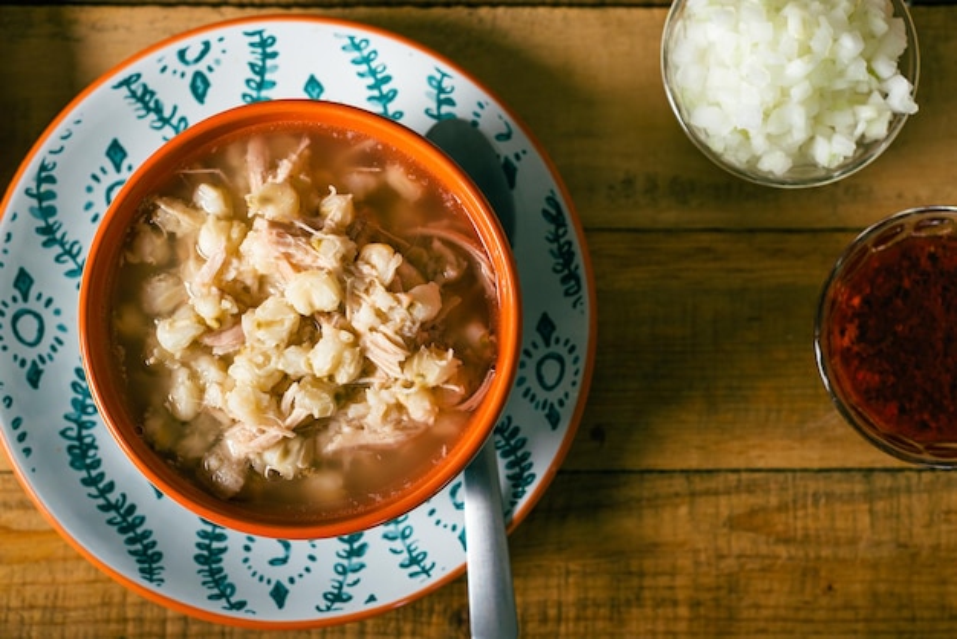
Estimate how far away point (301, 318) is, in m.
0.653
